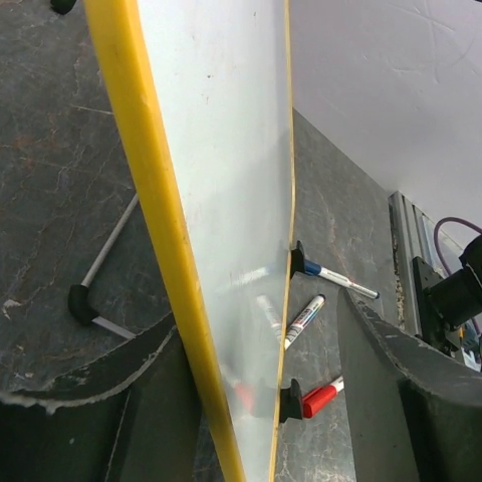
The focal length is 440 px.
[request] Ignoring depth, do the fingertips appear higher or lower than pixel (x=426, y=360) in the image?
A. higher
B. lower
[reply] A
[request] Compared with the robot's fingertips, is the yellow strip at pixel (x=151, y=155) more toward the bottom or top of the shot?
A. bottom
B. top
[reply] B
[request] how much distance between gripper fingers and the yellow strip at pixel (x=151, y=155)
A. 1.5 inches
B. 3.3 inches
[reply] B
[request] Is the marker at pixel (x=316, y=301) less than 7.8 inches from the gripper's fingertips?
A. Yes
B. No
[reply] B
